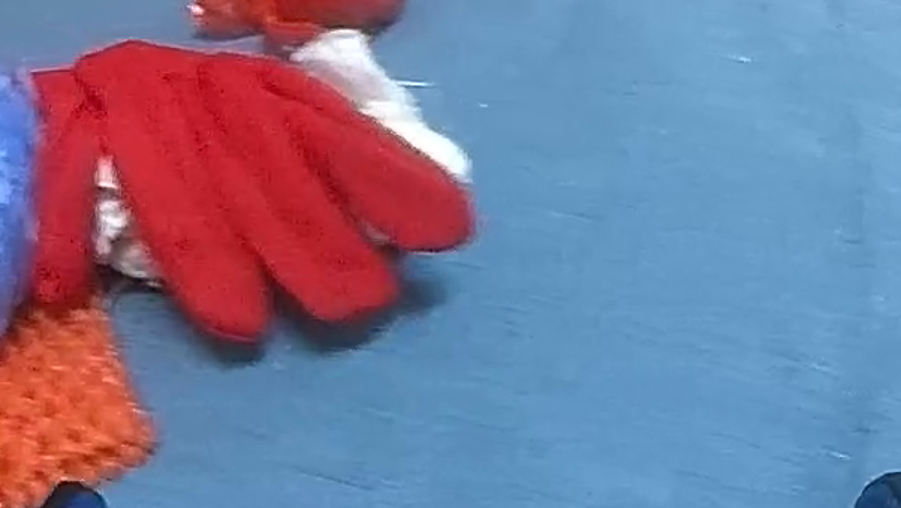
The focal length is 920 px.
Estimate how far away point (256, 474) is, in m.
0.183
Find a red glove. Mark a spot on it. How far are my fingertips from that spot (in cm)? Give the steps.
Where the fingertips would meet: pixel (488, 478), depth ~ 12.9 cm
Red glove: pixel (243, 170), depth ~ 19.5 cm
Forward = object depth - fingertip depth = 19.5 - 12.9 = 6.6 cm
Right of the fingertips ~ -5.3 cm
Down from the fingertips ~ -4.8 cm
Distance = sqrt(forward**2 + right**2 + down**2) = sqrt(6.6**2 + (-5.3)**2 + (-4.8)**2) = 9.7 cm
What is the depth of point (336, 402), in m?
0.196
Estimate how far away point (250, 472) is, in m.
0.183
